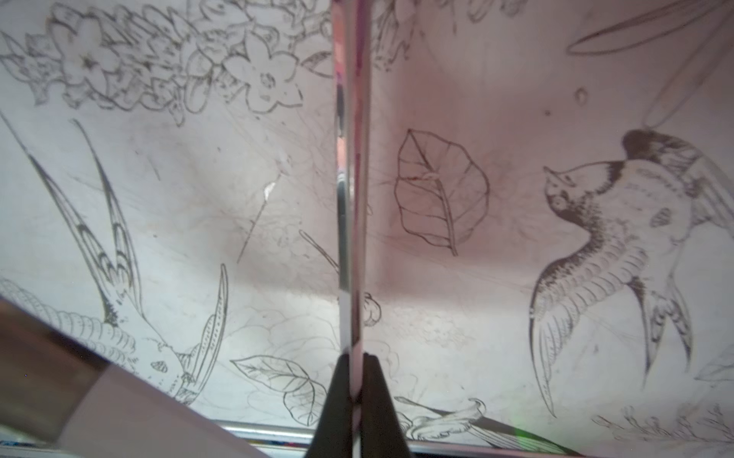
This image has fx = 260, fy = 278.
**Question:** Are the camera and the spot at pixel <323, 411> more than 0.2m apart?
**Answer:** nope

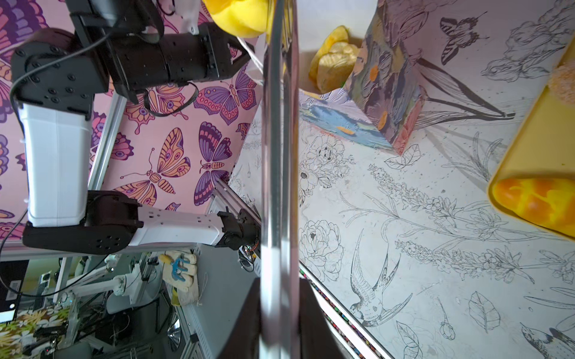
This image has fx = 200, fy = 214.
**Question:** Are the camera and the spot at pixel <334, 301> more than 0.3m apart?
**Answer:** yep

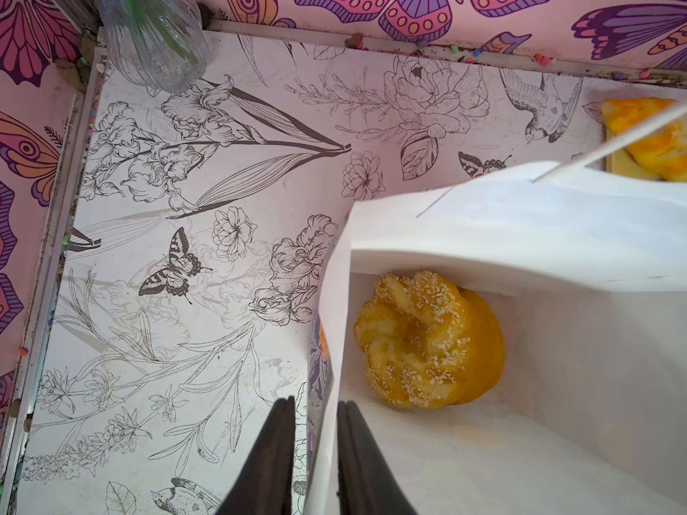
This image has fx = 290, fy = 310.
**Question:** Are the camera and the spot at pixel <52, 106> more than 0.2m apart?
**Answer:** yep

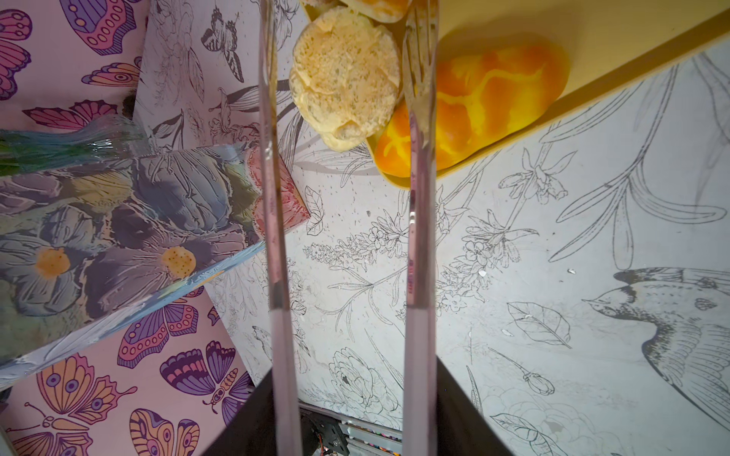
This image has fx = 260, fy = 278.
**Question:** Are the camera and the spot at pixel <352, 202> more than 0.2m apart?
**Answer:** yep

